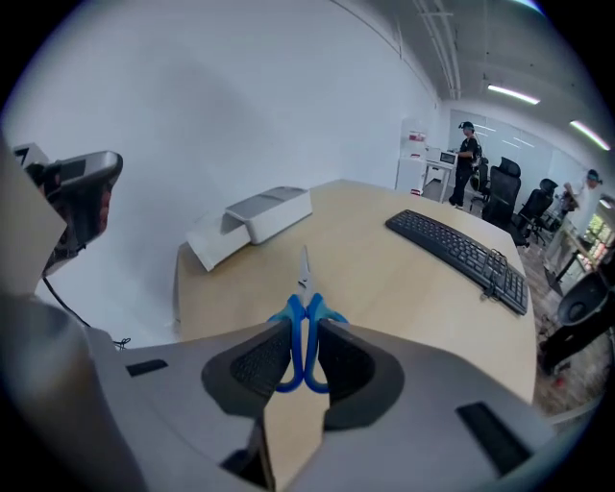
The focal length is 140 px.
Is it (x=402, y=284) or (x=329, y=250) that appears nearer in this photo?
(x=402, y=284)

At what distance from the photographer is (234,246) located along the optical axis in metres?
0.362

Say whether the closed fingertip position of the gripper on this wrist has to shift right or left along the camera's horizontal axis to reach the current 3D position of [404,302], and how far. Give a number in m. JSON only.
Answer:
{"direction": "right", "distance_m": 0.174}

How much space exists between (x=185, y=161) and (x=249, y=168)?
0.822 feet

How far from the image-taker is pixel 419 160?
1198 millimetres

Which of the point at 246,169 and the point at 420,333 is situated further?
the point at 246,169

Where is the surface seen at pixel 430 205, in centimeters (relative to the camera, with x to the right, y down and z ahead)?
(52.9, -18.7, 50.4)

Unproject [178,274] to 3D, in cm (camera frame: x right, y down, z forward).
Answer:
(-37.9, 7.6, 34.1)

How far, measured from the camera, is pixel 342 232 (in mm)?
407

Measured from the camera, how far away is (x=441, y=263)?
0.263 m

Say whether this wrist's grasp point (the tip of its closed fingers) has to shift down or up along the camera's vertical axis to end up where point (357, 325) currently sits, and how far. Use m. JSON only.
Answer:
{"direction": "down", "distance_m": 0.065}

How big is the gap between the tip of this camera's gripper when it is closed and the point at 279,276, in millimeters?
204

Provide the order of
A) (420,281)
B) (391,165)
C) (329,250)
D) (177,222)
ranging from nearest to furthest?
(420,281) < (329,250) < (177,222) < (391,165)

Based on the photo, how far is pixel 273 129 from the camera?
20.64 inches

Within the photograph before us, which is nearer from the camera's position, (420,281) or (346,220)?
(420,281)

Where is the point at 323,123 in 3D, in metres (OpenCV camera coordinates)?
(0.087, -0.686, 0.650)

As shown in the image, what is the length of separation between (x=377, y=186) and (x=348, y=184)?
6.45 inches

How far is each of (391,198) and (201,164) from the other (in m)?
0.789

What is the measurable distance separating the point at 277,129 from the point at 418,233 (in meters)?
0.683

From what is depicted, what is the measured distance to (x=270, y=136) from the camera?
1.754 ft

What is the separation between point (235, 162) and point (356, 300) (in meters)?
0.631

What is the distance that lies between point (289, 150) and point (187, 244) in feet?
2.004

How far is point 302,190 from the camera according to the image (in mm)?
479

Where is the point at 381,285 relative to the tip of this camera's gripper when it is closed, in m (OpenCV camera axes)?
(0.145, 0.017, 0.145)

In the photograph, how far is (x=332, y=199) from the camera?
619 mm

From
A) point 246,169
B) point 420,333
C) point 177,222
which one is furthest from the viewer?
point 246,169

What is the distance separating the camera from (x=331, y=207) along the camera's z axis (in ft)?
1.822
